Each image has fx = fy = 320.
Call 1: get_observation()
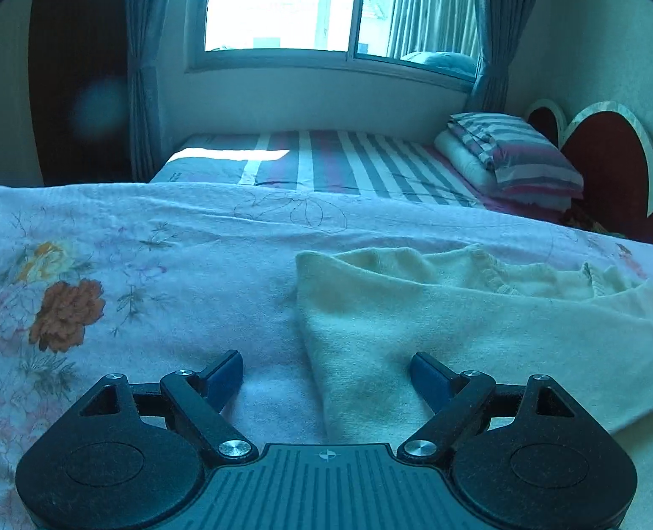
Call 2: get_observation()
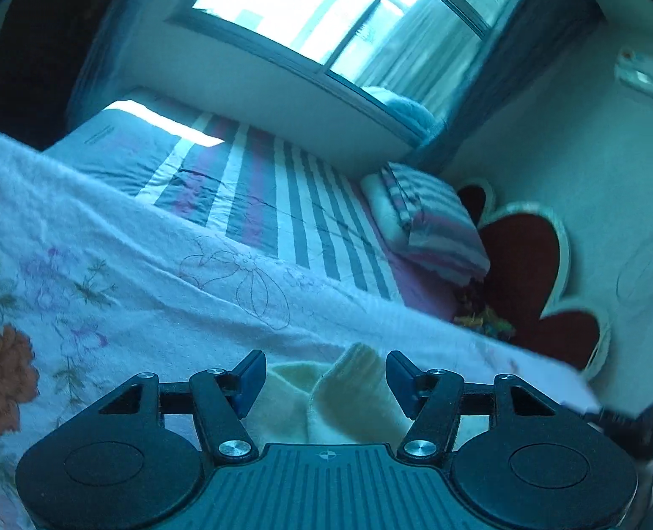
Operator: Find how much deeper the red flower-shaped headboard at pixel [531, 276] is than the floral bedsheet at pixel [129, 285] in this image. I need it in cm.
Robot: 117.4 cm
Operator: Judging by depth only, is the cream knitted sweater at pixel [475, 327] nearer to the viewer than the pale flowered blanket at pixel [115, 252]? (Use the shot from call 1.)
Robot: yes
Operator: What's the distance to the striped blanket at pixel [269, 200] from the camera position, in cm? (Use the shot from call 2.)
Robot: 103.4 cm
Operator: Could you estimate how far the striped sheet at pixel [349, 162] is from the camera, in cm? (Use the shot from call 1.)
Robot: 125.0 cm
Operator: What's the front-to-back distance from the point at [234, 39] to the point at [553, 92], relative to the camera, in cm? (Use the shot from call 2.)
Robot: 23.5 cm
